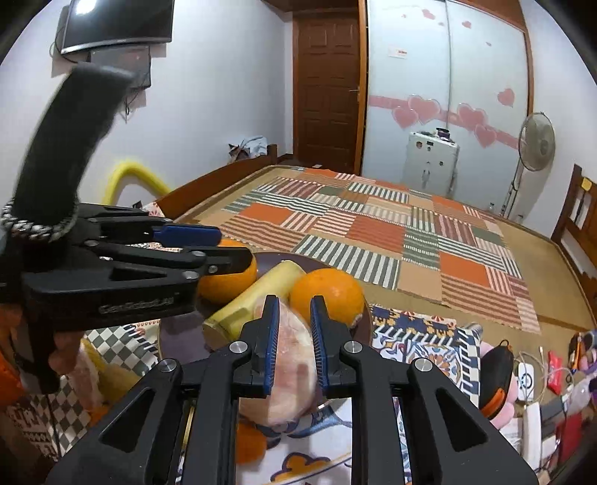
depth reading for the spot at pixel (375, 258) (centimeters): 60
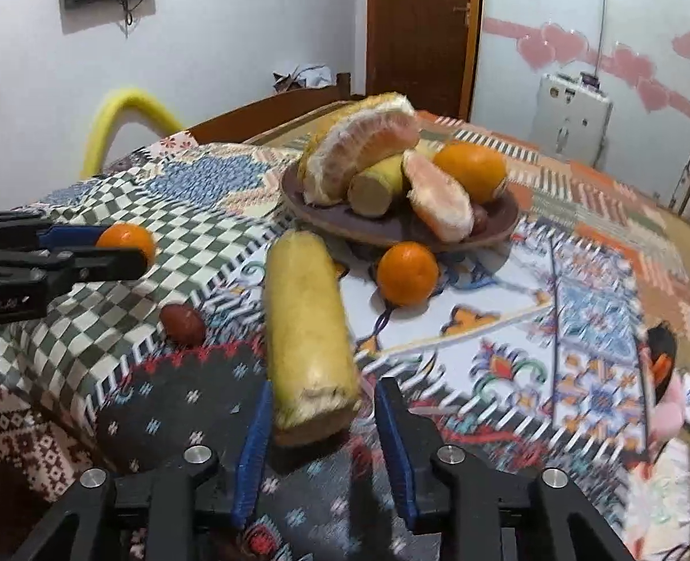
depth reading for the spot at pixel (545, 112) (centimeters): 136
